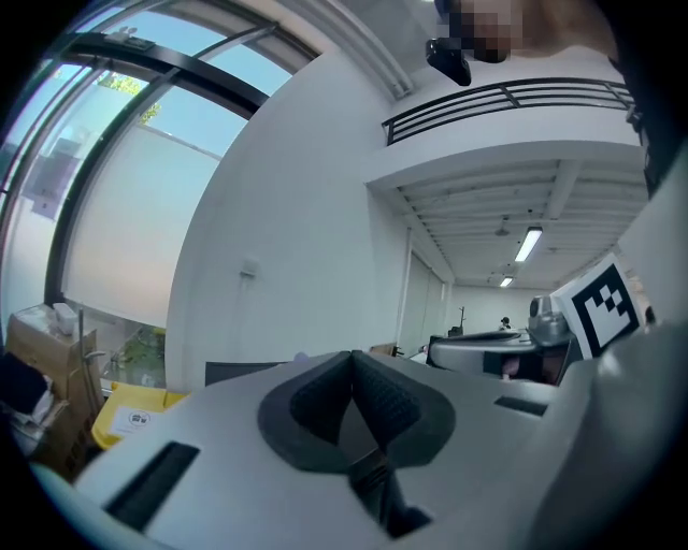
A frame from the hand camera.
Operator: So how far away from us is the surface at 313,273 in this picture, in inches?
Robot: Somewhere near 44.7 inches.
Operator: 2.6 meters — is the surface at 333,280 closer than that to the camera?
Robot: Yes
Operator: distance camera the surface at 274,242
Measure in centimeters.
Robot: Roughly 92.5 centimeters.
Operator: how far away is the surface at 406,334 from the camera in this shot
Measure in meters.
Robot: It's about 2.756 meters away.
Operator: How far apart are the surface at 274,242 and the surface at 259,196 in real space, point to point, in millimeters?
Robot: Roughly 293 millimeters.
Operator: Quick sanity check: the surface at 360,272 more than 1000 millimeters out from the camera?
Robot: Yes
